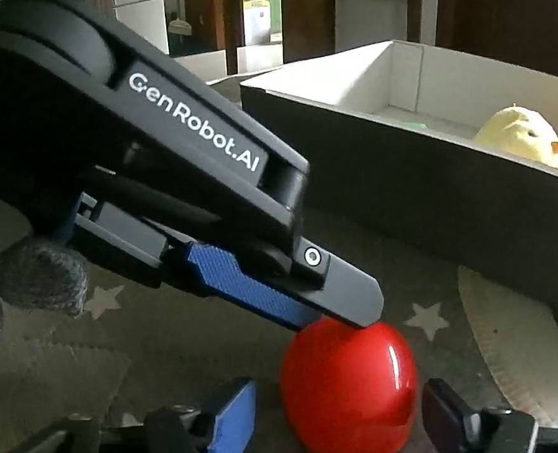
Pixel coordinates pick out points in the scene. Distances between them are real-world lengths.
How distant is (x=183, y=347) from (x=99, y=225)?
0.258 feet

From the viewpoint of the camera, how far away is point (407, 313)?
0.216 meters

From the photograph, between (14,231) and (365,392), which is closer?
(14,231)

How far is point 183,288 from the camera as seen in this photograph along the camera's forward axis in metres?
0.180

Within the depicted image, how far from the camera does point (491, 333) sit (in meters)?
0.199

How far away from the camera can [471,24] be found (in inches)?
91.60

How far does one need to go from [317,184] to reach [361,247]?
48mm

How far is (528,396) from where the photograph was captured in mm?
168

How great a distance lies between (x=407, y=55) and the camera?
39.9cm

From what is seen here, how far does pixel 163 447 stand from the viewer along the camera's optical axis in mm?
77

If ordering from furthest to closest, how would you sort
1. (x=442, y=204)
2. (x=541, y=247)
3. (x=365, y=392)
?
(x=442, y=204), (x=541, y=247), (x=365, y=392)

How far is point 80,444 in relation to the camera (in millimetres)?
74

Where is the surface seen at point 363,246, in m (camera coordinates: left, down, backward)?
(-0.048, 0.011, -0.267)

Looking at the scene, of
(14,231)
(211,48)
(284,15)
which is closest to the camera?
(14,231)

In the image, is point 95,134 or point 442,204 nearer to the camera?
point 95,134

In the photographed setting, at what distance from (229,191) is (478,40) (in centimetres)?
269.7

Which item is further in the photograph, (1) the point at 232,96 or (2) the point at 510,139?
(1) the point at 232,96

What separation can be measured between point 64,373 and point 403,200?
7.66 inches

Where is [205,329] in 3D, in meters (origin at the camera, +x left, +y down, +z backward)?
(0.036, 0.049, -0.221)

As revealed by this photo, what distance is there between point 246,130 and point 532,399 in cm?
15.9

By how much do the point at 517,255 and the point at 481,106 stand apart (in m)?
0.212

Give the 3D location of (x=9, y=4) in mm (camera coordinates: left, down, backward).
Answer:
(60, -49, -82)

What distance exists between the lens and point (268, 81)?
1.020ft
